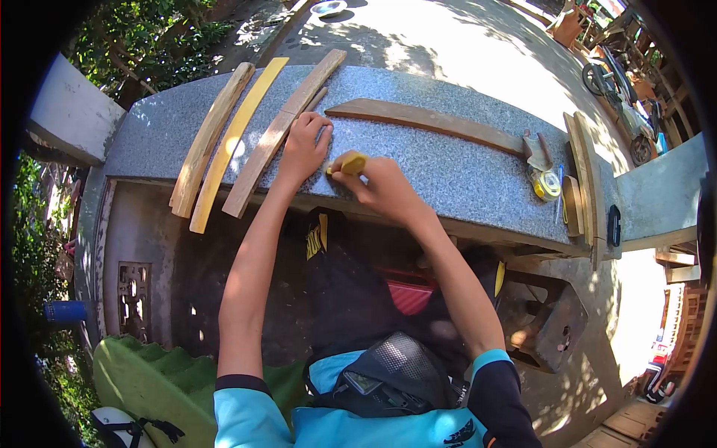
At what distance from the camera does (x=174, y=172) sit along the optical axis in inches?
14.76

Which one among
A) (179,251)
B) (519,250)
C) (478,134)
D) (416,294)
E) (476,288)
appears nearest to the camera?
(476,288)

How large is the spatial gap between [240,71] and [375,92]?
321 millimetres

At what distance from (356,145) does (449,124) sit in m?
0.172

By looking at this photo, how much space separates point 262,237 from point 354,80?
1.169 ft

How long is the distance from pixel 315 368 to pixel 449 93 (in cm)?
62.0

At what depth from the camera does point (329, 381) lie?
0.342 meters

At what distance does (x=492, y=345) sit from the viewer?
234mm

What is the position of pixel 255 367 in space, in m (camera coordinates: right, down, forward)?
(-0.108, 0.137, 0.182)

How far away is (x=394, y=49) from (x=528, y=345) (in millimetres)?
2229

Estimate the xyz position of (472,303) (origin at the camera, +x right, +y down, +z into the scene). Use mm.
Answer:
(134, 89, 248)

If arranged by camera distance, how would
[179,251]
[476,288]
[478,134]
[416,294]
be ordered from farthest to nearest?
[179,251] > [416,294] > [478,134] > [476,288]

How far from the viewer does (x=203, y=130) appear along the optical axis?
0.358m

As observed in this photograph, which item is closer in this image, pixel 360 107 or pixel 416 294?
pixel 360 107

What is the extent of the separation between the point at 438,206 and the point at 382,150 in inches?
5.15

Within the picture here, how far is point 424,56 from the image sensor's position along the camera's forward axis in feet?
5.004

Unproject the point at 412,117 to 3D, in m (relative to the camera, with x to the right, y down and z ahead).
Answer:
(0.086, -0.200, 0.361)

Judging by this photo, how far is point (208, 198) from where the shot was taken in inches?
13.86

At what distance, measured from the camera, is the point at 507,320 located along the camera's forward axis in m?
0.969

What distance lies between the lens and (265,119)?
0.382 m

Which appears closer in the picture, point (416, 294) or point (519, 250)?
point (416, 294)

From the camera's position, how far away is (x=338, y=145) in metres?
0.370
